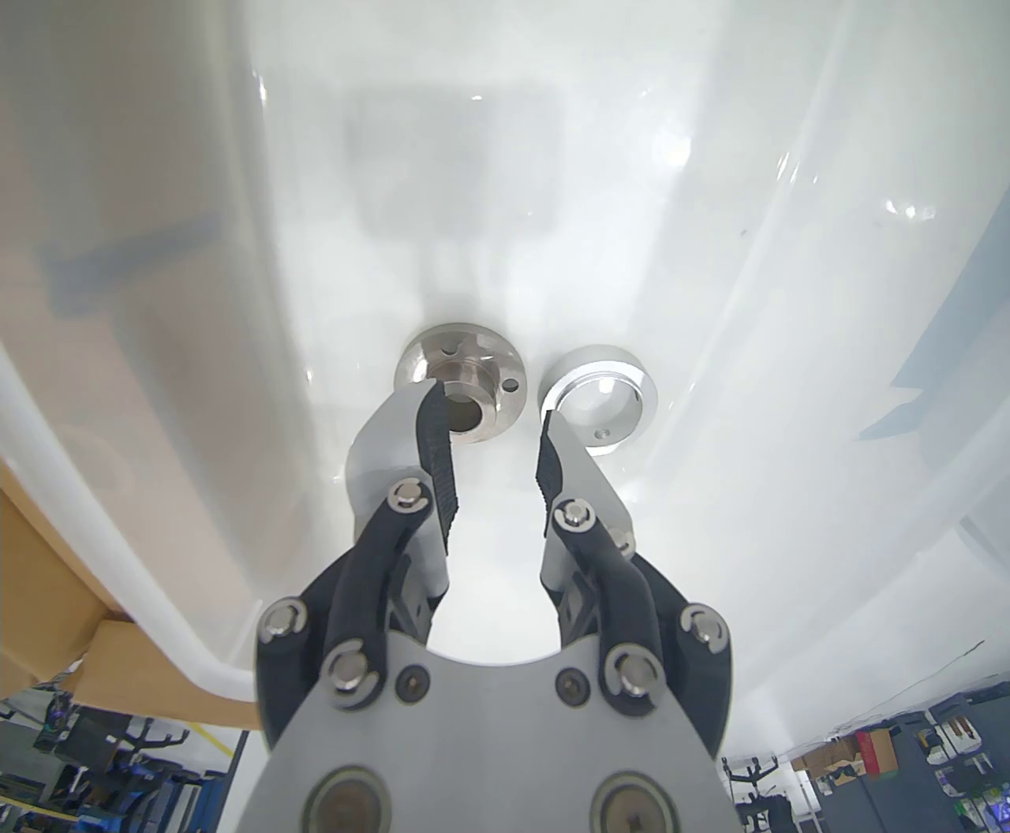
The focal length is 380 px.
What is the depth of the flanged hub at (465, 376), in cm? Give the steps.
True size ~ 5.3 cm
Edges: (417, 336), (516, 419)
Apparent size = sqrt((516 - 417)**2 + (419 - 336)**2) = 129 px
Depth = focal length * true size / apparent size = 380 * 5.3 / 129 = 15.6 cm
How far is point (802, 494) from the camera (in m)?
0.22
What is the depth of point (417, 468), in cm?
9.8
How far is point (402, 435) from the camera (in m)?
0.10
